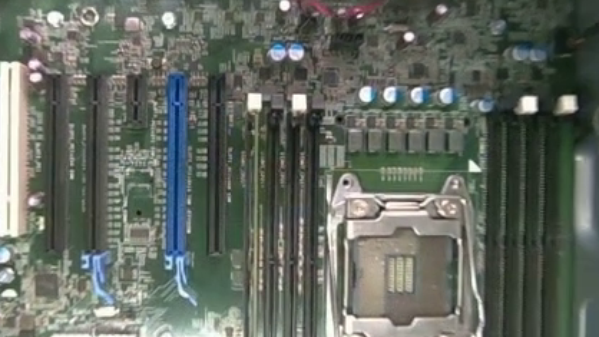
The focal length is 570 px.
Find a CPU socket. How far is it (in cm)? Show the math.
Position in the image: (403, 278)
Edge pixels: (328, 273), (475, 273)
Size in the image = 475 − 328 = 147 px
True size ≈ 7.7 cm
Depth = focal length × true size ÷ size in the image = 570 × 7.7 ÷ 147 = 29.9 cm
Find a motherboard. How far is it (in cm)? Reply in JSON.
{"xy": [262, 181], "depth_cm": 29.3}
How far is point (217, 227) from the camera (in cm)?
29.1
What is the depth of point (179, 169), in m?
0.29
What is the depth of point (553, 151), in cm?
29.3
